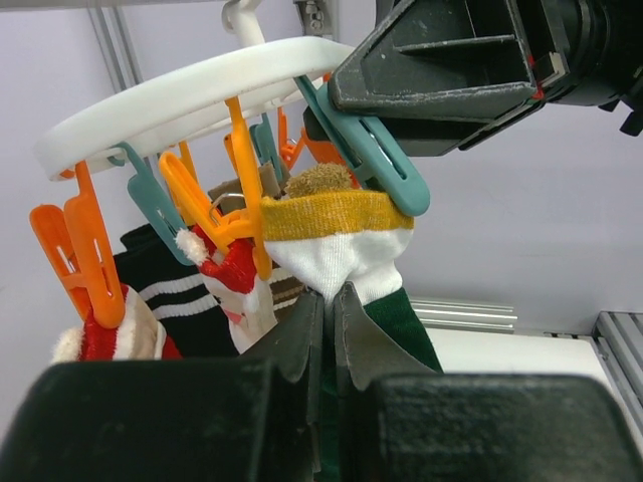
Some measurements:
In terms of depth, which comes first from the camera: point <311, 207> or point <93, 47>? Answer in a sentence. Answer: Point <311, 207> is the nearer one.
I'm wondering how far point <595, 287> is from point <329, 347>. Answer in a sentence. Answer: It comes to 65.4 cm.
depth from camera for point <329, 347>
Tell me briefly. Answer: Estimated at 11.3 cm.
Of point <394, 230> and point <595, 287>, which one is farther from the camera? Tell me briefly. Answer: Looks like point <595, 287>.
